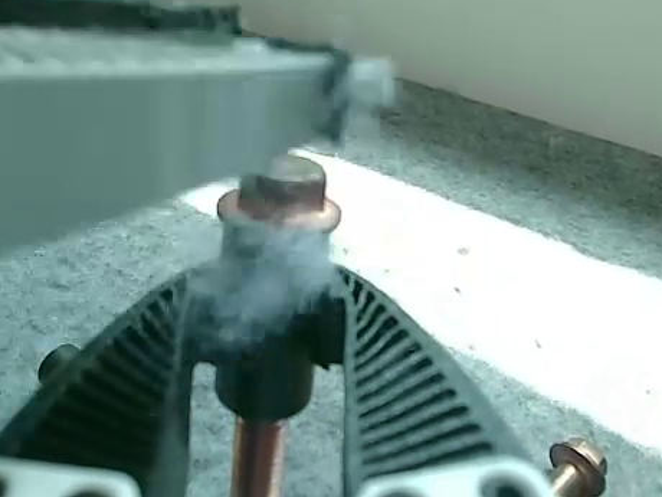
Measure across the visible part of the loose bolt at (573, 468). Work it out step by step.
Actual size ≈ 1.7 cm
Edge pixels: (553, 468), (606, 468)
Apparent size = 606 − 553 = 53 px
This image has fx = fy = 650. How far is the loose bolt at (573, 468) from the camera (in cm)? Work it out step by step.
Distance from the camera = focal length × actual size / apparent size = 650 × 1.7 / 53 = 20.8 cm
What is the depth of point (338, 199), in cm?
37.1
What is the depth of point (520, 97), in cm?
47.2
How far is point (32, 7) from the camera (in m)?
0.101
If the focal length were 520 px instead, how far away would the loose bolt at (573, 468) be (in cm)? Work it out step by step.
Distance from the camera = focal length × actual size / apparent size = 520 × 1.7 / 53 = 16.7 cm
